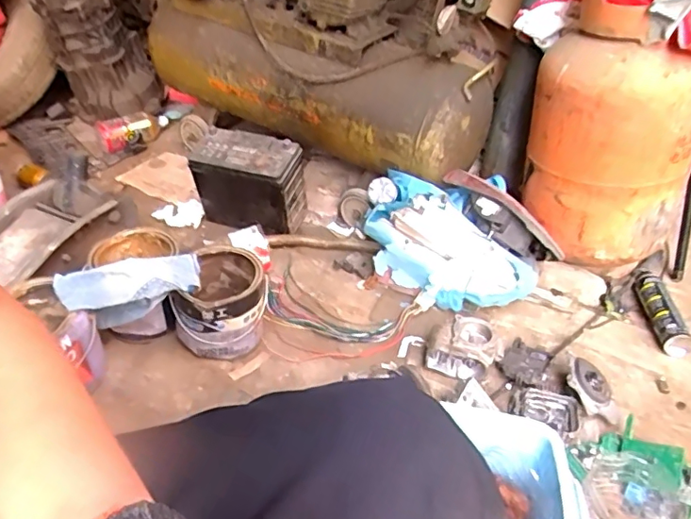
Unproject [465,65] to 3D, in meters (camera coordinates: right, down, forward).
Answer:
(0.264, -0.429, 1.196)

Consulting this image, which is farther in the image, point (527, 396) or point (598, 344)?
point (598, 344)

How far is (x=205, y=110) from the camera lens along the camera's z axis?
1.57m

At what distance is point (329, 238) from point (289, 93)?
1.227 feet

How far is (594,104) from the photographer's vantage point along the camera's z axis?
968 millimetres

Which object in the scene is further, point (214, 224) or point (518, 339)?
point (214, 224)

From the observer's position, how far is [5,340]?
304mm

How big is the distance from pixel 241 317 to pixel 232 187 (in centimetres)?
39.7

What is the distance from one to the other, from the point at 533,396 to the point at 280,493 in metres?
0.72

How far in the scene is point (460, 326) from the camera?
99.0cm

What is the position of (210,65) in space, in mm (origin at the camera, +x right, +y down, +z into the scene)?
(-364, -523, 1422)

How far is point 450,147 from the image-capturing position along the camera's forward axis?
116.6 cm

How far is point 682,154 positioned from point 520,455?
0.63 meters

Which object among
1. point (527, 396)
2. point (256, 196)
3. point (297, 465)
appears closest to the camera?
point (297, 465)

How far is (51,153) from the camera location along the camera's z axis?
1.57 metres

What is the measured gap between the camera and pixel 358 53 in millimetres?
1235

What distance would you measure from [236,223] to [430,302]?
52.8cm

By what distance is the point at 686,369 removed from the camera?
3.216 ft

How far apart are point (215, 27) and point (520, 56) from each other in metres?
0.77

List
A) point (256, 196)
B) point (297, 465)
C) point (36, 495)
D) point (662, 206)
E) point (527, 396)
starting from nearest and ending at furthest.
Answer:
point (36, 495)
point (297, 465)
point (527, 396)
point (662, 206)
point (256, 196)

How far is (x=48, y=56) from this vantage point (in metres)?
1.61

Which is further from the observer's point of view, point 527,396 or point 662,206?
point 662,206

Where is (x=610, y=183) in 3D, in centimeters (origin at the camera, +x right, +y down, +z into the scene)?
(49.1, -14.1, 101.6)
